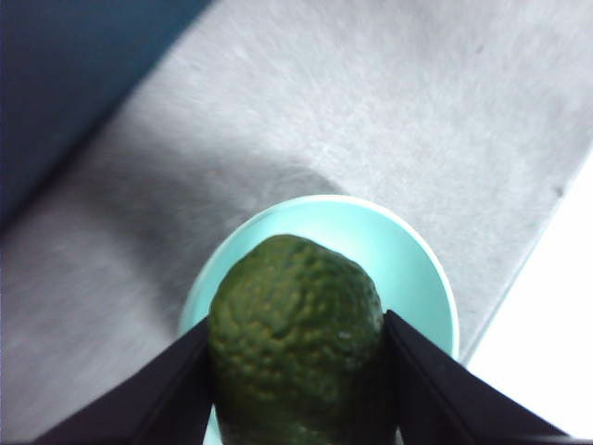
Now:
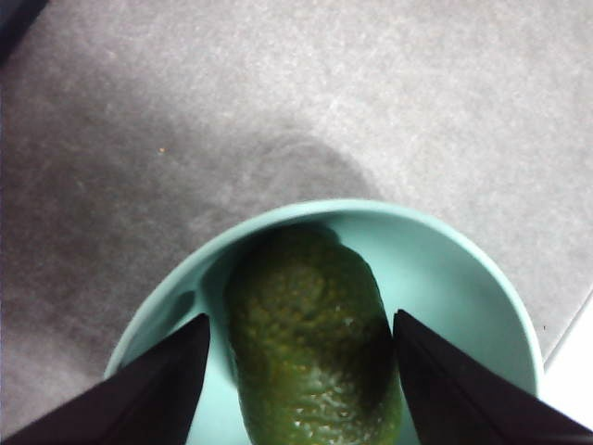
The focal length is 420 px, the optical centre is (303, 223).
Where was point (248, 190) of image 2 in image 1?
[266, 202]
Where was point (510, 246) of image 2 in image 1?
[445, 251]
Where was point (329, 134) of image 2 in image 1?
[321, 168]
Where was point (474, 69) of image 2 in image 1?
[418, 131]
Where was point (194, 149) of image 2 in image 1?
[232, 173]
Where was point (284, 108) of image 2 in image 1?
[293, 149]
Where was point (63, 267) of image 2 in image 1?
[141, 247]
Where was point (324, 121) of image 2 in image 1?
[319, 160]
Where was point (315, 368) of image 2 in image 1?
moved
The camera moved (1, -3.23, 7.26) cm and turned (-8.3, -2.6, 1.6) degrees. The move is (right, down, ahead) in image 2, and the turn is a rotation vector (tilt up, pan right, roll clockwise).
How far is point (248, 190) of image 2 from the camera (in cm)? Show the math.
Match in image 1: (266, 202)
Lens distortion: small
Without the rotation = (266, 202) rotated by (8.3, 2.6, -1.6) degrees = (283, 141)
Parallax in y = 141 − 190 = -49 px
Pixels from centre = 141 − 223 = -82 px
Depth = (focal length × move down − pixels from centre × move ahead) / parallax = (420 × (-3.23) − (-82) × 7.26) / (-49) = (-1356.6 − (-595.32)) / (-49) = -761.28 / (-49) = 15.5 cm
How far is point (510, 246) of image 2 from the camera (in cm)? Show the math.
Match in image 1: (445, 251)
Lens distortion: small
Without the rotation = (445, 251) rotated by (8.3, 2.6, -1.6) degrees = (467, 186)
Parallax in y = 186 − 246 = -60 px
Pixels from centre = 186 − 223 = -37 px
Depth = (focal length × move down − pixels from centre × move ahead) / parallax = (420 × (-3.23) − (-37) × 7.26) / (-60) = (-1356.6 − (-268.62)) / (-60) = -1087.98 / (-60) = 18.1 cm
